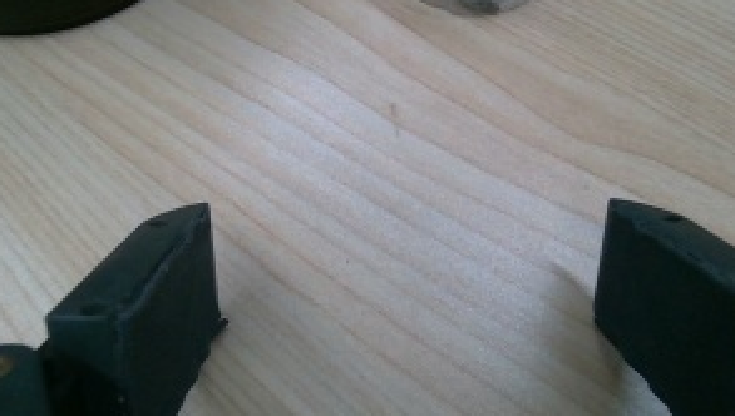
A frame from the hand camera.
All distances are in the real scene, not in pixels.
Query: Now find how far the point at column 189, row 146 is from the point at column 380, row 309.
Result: 5.7 centimeters
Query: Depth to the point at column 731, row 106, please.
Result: 13.0 centimeters
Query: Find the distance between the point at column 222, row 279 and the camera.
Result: 10.7 centimeters
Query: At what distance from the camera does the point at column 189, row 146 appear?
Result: 12.2 centimeters
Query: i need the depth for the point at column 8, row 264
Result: 10.7 centimeters
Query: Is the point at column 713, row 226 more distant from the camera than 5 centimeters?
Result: Yes
